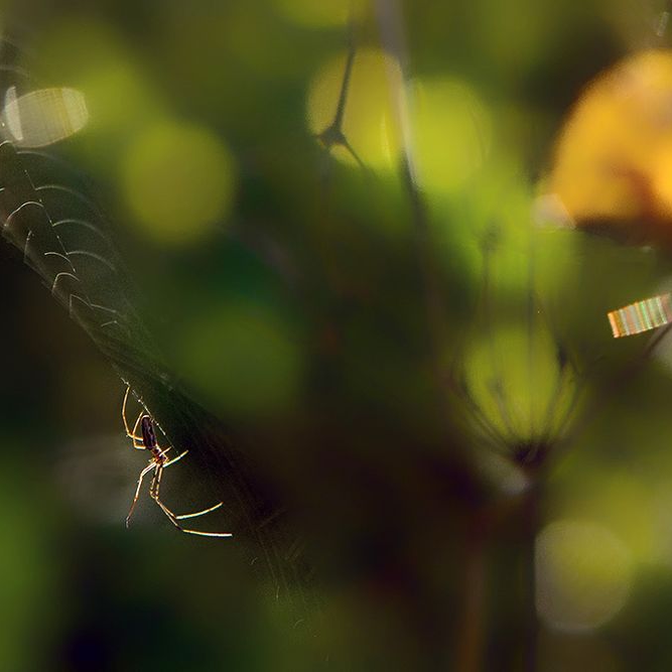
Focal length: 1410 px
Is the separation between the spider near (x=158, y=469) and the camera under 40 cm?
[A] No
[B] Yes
B
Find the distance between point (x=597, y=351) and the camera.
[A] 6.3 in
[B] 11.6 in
A
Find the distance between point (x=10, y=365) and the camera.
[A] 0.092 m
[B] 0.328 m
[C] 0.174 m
C
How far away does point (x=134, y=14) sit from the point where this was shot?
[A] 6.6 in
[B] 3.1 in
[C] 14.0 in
A
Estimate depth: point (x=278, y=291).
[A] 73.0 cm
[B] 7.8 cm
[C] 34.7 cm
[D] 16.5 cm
D
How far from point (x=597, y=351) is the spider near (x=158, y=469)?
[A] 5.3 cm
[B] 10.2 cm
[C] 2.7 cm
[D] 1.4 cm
A
